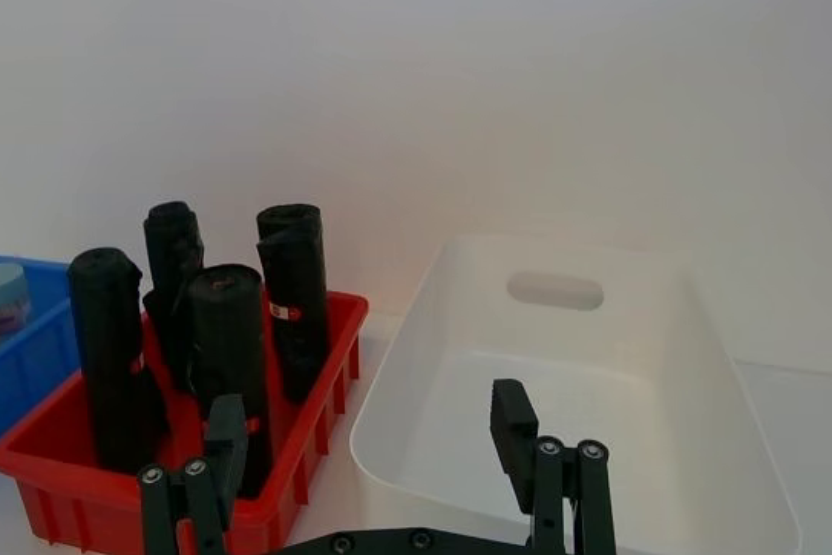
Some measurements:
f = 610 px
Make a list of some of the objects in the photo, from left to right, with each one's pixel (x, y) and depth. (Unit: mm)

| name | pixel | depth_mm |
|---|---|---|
| black garbage bag roll | [126, 407] | 393 |
| black garbage bag roll | [173, 243] | 449 |
| black garbage bag roll | [226, 301] | 330 |
| black garbage bag roll | [290, 250] | 429 |

